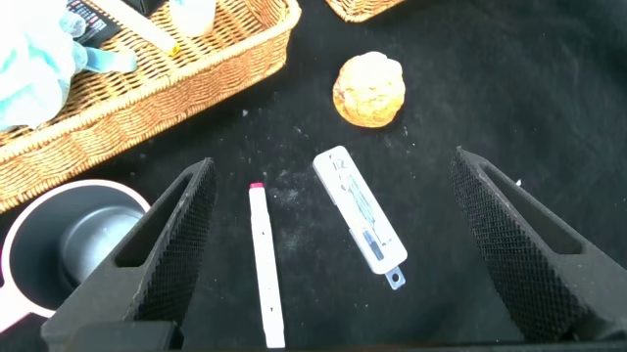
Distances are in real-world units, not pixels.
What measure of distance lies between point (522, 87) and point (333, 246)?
0.35 m

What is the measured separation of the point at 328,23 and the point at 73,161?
0.30 meters

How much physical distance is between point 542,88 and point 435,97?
17.7 cm

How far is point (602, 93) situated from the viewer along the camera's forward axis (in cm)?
45.7

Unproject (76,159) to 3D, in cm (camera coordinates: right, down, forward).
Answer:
(-18.0, -1.2, 24.6)

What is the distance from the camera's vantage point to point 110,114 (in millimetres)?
228

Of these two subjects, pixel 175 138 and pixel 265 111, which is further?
pixel 265 111

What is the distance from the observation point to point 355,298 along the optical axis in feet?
0.93

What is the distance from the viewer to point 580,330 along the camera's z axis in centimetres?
6.5

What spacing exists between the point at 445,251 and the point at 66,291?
327 mm

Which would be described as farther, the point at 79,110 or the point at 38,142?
the point at 79,110

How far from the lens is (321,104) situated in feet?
1.12

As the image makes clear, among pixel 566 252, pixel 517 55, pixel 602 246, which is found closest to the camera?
pixel 566 252

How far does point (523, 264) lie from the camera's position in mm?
80

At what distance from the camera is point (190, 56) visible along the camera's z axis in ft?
1.03

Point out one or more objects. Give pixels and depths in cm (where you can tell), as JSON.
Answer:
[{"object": "clear plastic case", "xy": [359, 209]}, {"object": "pink-tipped white marker", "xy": [265, 264], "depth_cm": 26.3}]

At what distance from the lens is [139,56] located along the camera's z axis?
0.30 m

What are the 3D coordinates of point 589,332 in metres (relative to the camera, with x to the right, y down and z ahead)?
(0.057, 0.032, 0.063)
